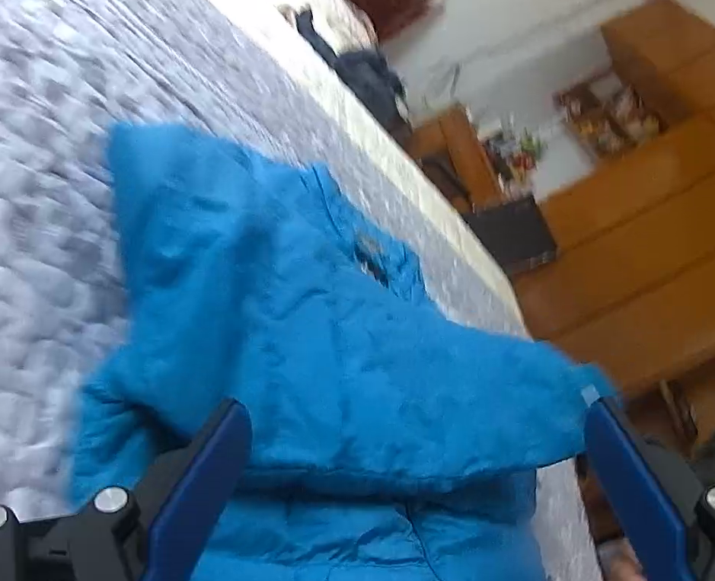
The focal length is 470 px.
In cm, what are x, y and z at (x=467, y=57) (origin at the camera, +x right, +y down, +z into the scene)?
(69.9, -156.9, 280.9)

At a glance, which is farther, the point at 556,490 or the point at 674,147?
the point at 674,147

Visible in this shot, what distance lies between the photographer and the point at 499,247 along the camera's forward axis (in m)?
2.02

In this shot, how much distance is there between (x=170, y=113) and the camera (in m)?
0.30

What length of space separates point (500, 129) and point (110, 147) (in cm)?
326.0

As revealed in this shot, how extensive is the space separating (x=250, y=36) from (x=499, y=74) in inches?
115.13

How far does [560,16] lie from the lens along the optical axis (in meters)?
2.54

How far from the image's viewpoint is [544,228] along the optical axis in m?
1.96

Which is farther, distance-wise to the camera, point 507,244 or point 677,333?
point 507,244

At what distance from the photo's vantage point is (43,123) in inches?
7.81

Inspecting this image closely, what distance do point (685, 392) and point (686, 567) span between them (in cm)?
184.5

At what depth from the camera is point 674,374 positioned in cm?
137.9

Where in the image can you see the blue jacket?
(339, 391)

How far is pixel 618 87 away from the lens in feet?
8.90

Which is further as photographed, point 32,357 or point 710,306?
point 710,306

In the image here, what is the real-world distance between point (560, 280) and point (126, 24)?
1858mm

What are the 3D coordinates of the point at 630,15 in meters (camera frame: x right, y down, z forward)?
(1.745, -1.838, 2.313)

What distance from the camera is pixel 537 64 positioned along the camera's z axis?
111.40 inches
